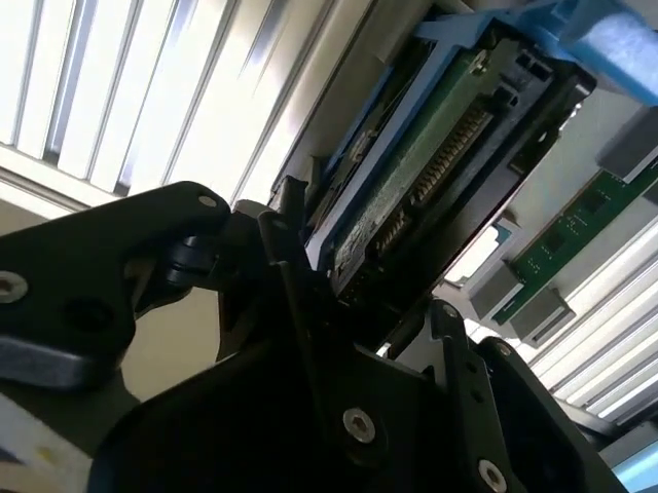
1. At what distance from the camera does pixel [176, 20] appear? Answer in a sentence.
The z-distance from the camera to pixel [176, 20] is 7.8 inches.
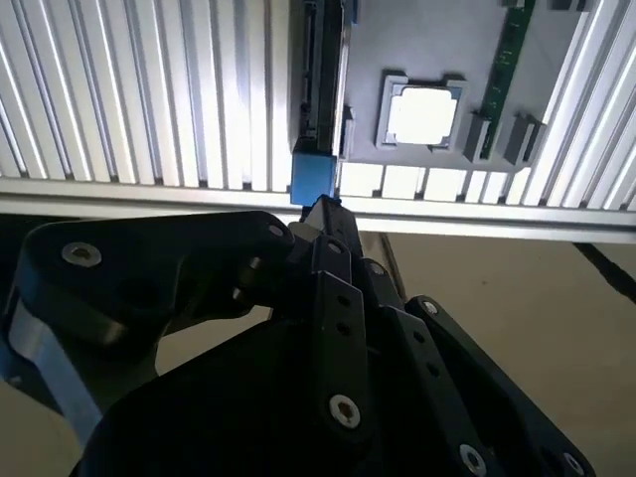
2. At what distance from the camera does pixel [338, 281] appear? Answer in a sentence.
The z-distance from the camera to pixel [338, 281] is 3.9 inches.
